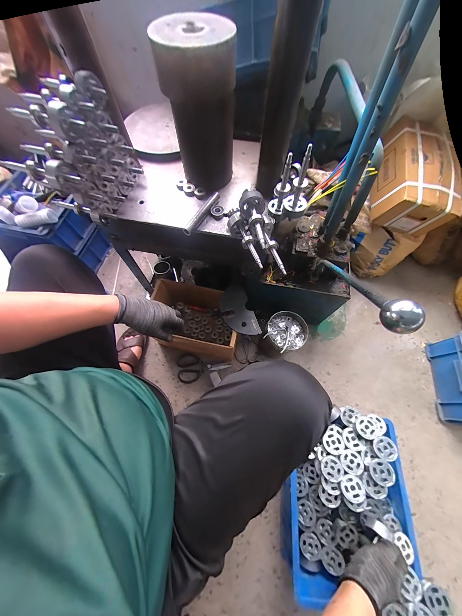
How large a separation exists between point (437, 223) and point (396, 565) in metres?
0.983

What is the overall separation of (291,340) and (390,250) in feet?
1.979

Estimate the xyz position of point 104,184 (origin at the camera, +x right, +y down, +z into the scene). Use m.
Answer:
(-0.283, -0.274, 0.467)

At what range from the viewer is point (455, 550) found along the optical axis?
60.8cm

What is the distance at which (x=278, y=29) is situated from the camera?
1.094 ft

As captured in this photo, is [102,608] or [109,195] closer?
[102,608]

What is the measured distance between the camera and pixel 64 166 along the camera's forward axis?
15.19 inches

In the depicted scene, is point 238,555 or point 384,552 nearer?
point 384,552

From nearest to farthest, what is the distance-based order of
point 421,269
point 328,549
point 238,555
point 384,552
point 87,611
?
1. point 87,611
2. point 384,552
3. point 328,549
4. point 238,555
5. point 421,269

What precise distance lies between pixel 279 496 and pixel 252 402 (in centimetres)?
57.2

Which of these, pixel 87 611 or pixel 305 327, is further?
pixel 305 327

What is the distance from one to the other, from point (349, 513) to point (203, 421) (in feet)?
1.654

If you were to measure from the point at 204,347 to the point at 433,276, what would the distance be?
1.152 metres

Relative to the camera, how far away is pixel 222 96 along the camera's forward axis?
40.3 cm

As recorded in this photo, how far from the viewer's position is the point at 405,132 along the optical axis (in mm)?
762

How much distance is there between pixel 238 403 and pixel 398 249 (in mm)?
946

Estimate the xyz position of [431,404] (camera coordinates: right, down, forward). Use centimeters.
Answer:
(73.8, 35.7, 76.6)

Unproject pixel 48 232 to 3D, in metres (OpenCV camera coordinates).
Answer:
(-0.624, -0.255, 0.712)

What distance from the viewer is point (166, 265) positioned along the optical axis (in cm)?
89.6

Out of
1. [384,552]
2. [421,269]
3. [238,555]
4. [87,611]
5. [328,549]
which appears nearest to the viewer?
[87,611]

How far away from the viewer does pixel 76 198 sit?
43.7 cm

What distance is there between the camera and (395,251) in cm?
86.2

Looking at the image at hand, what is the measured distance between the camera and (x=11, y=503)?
0.162 m
